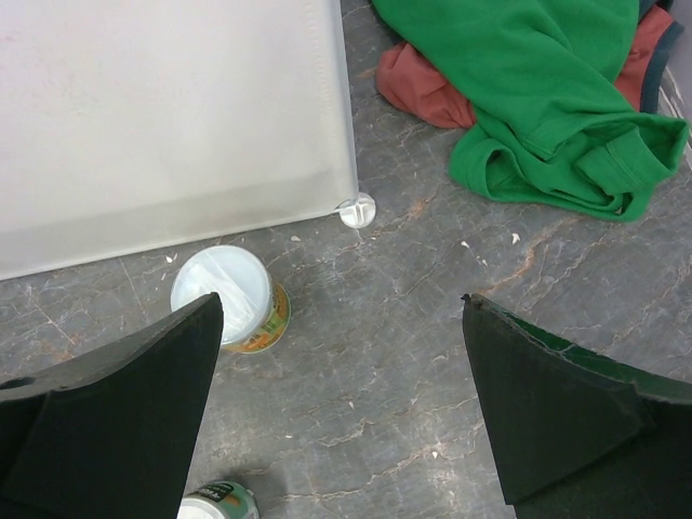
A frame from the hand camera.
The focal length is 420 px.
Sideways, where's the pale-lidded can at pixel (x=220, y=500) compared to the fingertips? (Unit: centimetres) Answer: 8.9 cm to the left.
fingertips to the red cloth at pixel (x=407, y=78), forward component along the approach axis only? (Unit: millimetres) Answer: 309 mm.
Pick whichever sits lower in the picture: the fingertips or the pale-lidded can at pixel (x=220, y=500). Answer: The pale-lidded can at pixel (x=220, y=500).
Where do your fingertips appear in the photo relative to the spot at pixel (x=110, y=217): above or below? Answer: Below.
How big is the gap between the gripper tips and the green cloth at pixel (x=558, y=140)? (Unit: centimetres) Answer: 29.7 cm.
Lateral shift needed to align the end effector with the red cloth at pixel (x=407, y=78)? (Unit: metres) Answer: 0.062 m to the right.
